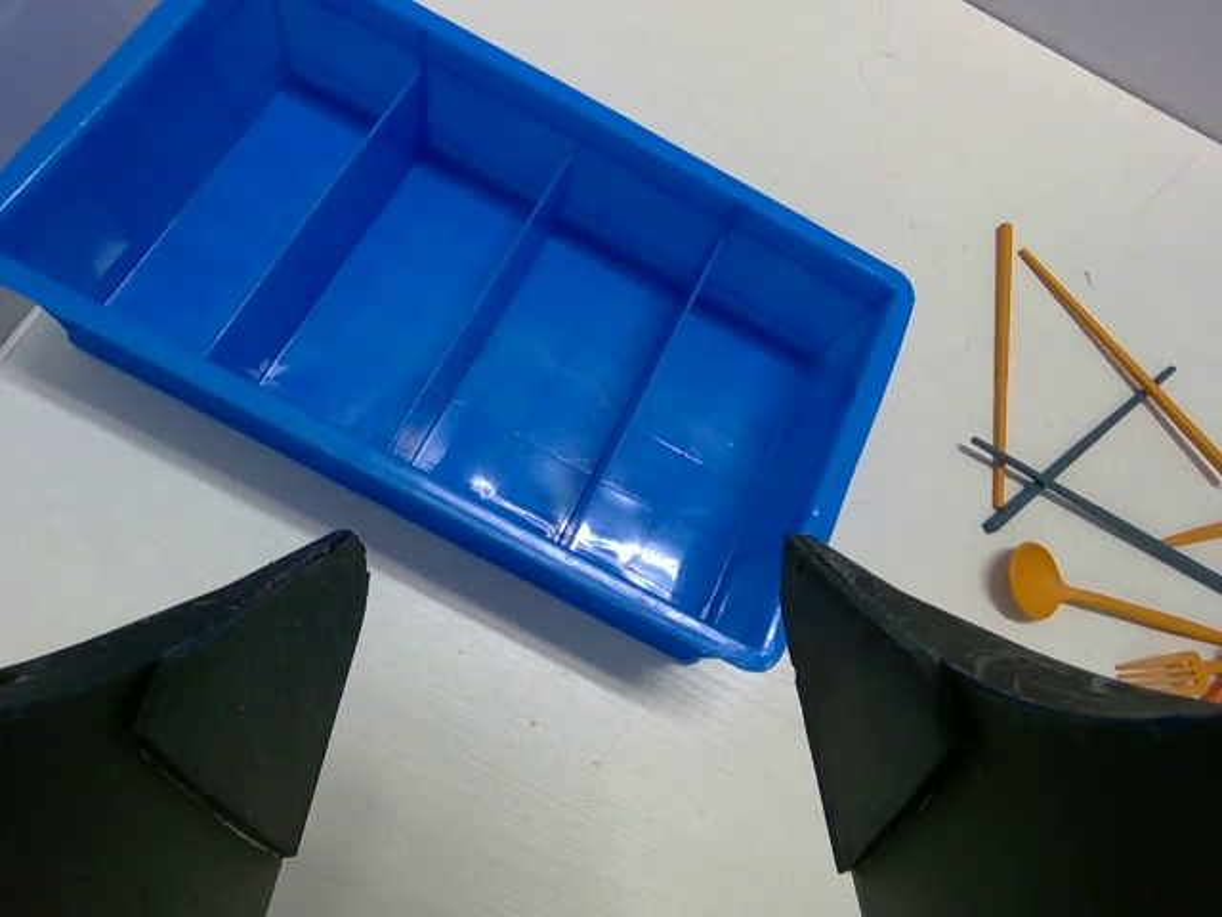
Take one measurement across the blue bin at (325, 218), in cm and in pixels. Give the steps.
Physical size ≈ 34.7 cm
Opposite edges: (83, 90), (845, 487)
Size in pixels = √((845 − 83)² + (487 − 90)²) = 859 px
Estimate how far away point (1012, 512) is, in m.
0.416
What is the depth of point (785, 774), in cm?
36.0
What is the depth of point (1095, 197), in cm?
50.0
